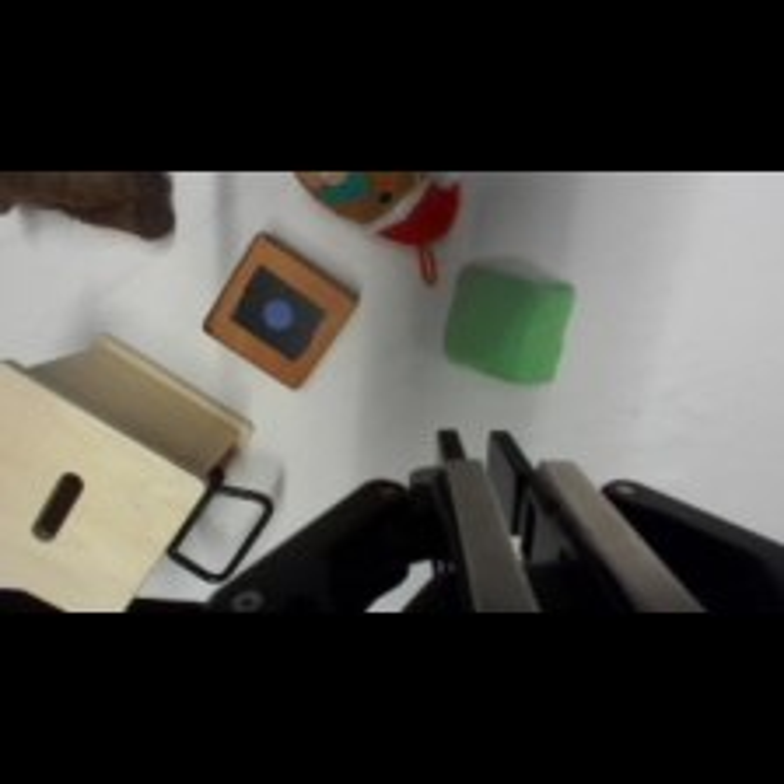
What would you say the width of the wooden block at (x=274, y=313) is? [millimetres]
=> 86 mm
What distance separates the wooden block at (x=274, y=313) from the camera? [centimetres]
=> 32.6 cm
